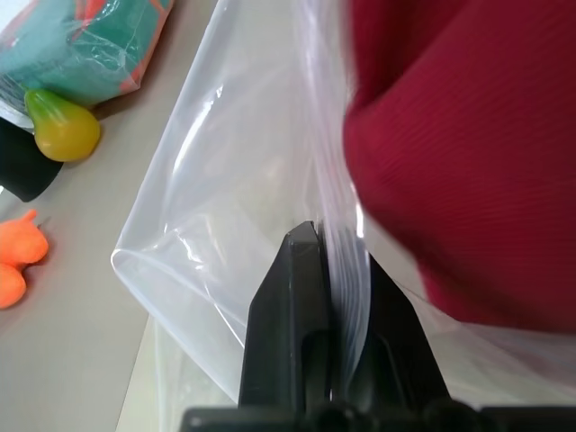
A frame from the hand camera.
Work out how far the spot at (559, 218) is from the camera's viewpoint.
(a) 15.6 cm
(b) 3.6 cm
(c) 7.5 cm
c
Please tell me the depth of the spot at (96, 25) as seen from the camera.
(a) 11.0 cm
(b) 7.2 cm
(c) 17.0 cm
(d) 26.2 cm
d
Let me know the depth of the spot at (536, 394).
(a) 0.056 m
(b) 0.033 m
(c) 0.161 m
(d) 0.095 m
d
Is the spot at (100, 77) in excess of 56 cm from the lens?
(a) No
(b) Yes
a
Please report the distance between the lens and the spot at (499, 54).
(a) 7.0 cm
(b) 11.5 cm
a
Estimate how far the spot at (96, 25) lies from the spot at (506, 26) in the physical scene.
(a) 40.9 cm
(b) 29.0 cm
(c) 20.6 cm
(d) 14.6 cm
b
